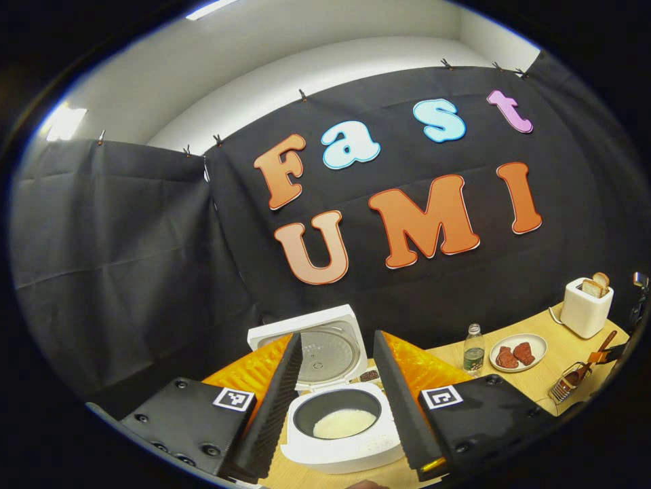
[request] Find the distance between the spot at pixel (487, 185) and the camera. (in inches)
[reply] 23.2 in
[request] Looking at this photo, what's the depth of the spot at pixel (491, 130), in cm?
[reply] 54.0 cm
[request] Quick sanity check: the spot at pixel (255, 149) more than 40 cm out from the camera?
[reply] Yes
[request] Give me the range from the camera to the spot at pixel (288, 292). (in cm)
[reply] 98.1 cm
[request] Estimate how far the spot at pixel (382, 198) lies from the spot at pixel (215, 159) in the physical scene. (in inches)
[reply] 39.6 in
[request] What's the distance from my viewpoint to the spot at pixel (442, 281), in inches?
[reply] 27.0 in
